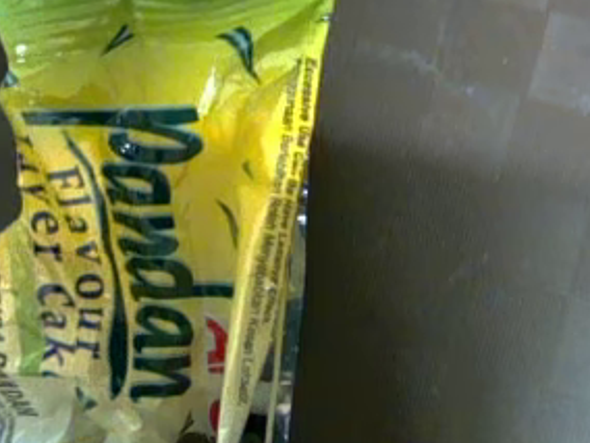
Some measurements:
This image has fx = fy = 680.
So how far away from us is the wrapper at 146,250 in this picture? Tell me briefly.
8.4 centimeters.
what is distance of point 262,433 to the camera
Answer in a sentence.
The depth is 8.8 centimeters.
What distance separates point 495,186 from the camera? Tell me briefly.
Close to 9.7 centimeters.
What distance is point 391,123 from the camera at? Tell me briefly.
9.9 centimeters or so.
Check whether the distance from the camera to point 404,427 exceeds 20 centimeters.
no
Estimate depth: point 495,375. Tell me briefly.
9.5 centimeters or so.
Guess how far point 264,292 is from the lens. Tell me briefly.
8.5 centimeters or so.
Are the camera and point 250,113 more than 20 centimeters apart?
no
